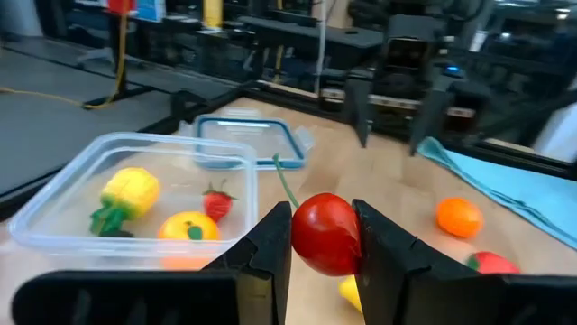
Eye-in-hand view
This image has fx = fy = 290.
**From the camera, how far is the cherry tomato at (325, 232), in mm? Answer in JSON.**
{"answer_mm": 90}

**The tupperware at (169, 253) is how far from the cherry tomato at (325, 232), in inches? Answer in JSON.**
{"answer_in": 6.0}

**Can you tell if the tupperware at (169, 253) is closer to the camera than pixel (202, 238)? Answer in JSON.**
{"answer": true}

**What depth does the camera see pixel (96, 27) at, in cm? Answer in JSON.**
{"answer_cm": 342.5}

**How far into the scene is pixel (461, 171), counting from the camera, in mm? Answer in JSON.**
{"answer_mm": 522}

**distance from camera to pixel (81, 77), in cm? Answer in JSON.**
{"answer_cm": 301.2}

